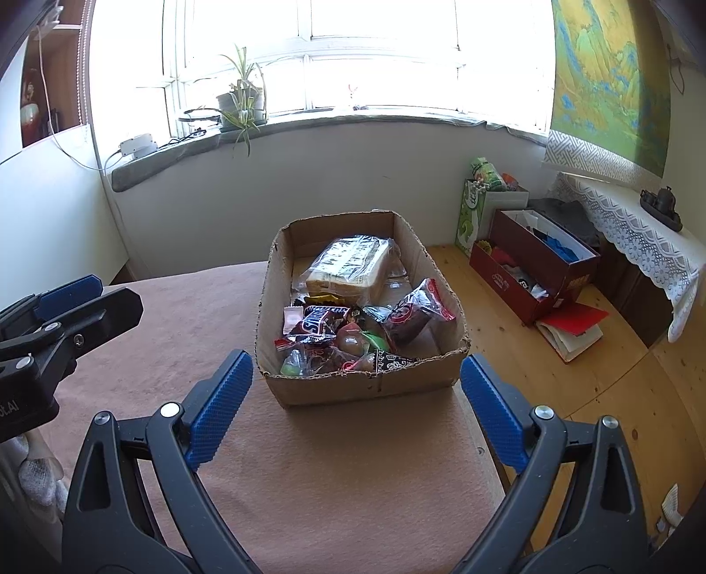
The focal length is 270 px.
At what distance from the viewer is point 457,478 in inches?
6.05

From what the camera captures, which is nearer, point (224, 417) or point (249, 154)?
point (224, 417)

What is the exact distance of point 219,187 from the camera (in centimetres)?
67.0

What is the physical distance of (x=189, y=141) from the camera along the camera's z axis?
588mm

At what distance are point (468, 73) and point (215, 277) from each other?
5.530 ft

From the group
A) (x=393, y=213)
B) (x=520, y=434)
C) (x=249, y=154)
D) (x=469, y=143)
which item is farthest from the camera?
(x=469, y=143)

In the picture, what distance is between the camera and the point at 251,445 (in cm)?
18.8

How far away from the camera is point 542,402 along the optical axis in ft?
1.387

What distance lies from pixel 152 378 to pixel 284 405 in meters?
0.177

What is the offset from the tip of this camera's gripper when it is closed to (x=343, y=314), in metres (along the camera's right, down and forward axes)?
(-0.013, 0.000, 0.152)

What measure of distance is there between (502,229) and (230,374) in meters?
0.801

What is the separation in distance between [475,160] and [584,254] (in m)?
0.440

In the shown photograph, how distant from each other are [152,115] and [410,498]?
1.596 metres

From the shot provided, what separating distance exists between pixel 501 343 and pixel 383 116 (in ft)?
2.144

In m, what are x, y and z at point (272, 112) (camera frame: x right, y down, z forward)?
(-0.436, -0.877, 1.198)

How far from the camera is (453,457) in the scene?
169mm

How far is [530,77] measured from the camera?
3.750 ft

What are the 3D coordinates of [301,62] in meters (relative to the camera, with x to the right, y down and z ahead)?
(-0.275, -1.110, 1.054)

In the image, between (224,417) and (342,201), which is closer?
(224,417)

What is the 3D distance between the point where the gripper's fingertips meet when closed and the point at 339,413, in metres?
0.118

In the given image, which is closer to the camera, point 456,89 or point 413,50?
point 413,50

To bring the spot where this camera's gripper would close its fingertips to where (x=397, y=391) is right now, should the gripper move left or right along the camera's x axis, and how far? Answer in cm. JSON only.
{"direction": "right", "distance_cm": 3.4}

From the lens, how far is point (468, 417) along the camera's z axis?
0.202 metres

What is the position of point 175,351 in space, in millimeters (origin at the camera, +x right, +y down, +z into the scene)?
(-217, 87, 270)

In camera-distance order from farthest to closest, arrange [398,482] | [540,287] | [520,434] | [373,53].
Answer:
[373,53]
[540,287]
[398,482]
[520,434]

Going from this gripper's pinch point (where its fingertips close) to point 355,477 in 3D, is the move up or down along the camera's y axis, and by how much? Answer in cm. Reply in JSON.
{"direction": "down", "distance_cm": 11.5}

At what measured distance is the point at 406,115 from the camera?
649 mm
